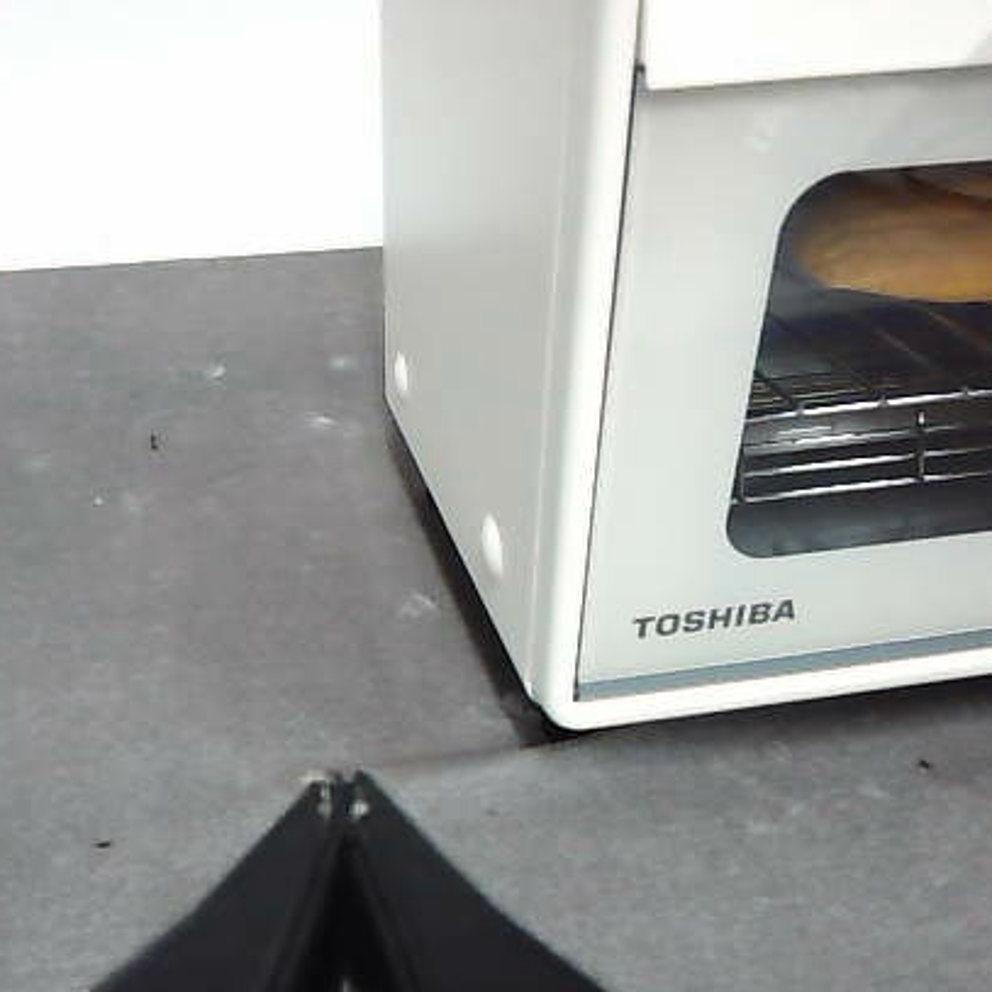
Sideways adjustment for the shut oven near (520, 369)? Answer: right by 39 mm
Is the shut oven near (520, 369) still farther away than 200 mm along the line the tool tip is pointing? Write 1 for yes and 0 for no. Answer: 0
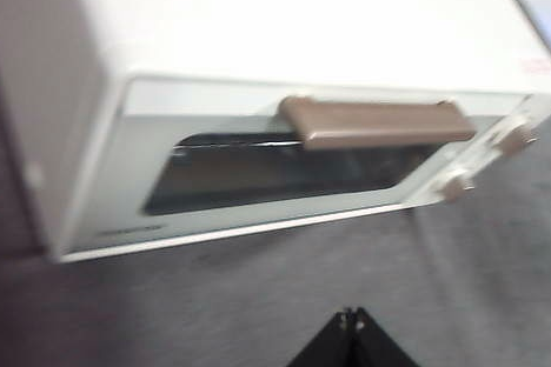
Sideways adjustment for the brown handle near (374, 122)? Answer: right by 11 mm
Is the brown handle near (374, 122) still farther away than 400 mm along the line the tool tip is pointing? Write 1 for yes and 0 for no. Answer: 0
